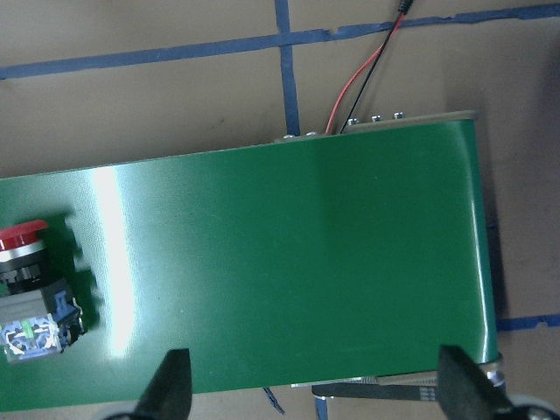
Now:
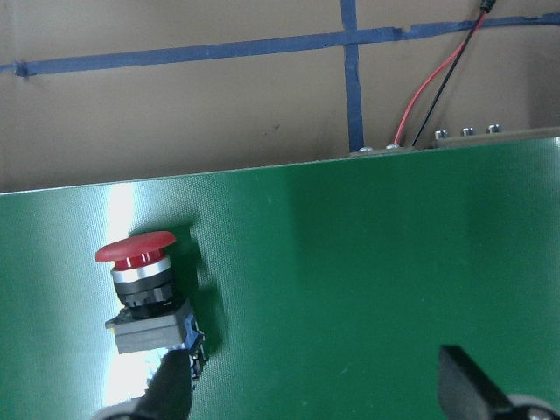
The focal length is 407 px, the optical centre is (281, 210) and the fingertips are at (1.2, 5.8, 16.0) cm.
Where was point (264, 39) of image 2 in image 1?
[208, 43]
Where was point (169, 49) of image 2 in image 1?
[123, 53]
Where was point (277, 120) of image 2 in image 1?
[222, 114]
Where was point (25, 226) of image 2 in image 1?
out of view
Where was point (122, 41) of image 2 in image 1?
[81, 47]
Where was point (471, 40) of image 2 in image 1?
[390, 39]
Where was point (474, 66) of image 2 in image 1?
[395, 62]
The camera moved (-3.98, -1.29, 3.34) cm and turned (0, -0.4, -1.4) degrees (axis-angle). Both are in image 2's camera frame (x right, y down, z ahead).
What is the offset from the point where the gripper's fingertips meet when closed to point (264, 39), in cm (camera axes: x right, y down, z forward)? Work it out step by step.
Same point in image 1: (208, 43)
Lens distortion: small
Corrected for the turn = (208, 43) rotated by (0, 0.4, 1.4) degrees = (215, 42)
Disparity in x = 215 − 264 = -49 px
Pixels from centre = 215 − 281 = -66 px
Depth = (focal length × move right − pixels from centre × move ahead) ÷ disparity = (407 × (-3.98) − (-66) × 3.34) ÷ (-49) = (-1619.86 − (-220.44)) ÷ (-49) = -1399.42 ÷ (-49) = 28.6 cm
Right of the camera = (x − centre x) × depth ÷ focal length = (264 − 281) × 28.6 ÷ 407 = -1.2 cm
Down from the camera = (y − centre y) × depth ÷ focal length = (39 − 210) × 28.6 ÷ 407 = -12.0 cm
Offset = (right, down, depth) − fingertips = (-1.2, -12.0, 28.6) − (1.2, 5.8, 16.0) = (-2.4, -17.8, 12.6) cm
Would the fingertips close on that exact spot? no
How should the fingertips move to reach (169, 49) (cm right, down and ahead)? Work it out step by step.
Same point in image 1: (123, 53)
Lens distortion: small
Corrected for the turn = (123, 53) rotated by (0, 0.4, 1.4) degrees = (130, 50)
Disparity in x = 130 − 169 = -39 px
Pixels from centre = 130 − 281 = -151 px
Depth = (focal length × move right − pixels from centre × move ahead) ÷ disparity = (407 × (-3.98) − (-151) × 3.34) ÷ (-39) = (-1619.86 − (-504.34)) ÷ (-39) = -1115.52 ÷ (-39) = 28.6 cm
Right of the camera = (x − centre x) × depth ÷ focal length = (169 − 281) × 28.6 ÷ 407 = -7.9 cm
Down from the camera = (y − centre y) × depth ÷ focal length = (49 − 210) × 28.6 ÷ 407 = -11.3 cm
Offset = (right, down, depth) − fingertips = (-7.9, -11.3, 28.6) − (1.2, 5.8, 16.0) = (-9.1, -17.1, 12.6) cm
Would the fingertips close on that exact spot? no
